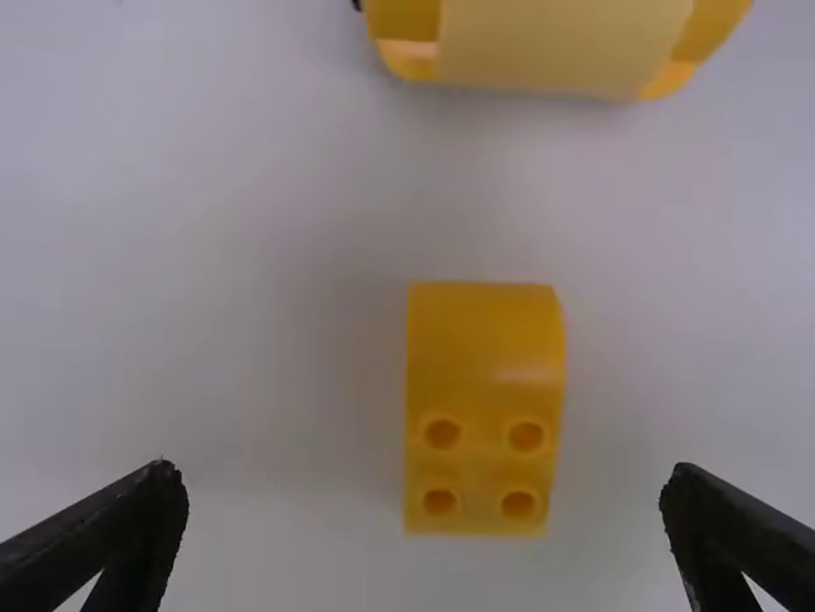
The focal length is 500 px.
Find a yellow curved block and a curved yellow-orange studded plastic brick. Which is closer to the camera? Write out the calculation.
Yellow curved block: pixel (613, 50), depth ≈ 6.9 cm
Curved yellow-orange studded plastic brick: pixel (485, 343), depth ≈ 9.6 cm
Compare the depths: 6.9 < 9.6
Answer: yellow curved block
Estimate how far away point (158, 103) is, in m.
0.10
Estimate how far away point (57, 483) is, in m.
0.13
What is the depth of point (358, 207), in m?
0.11
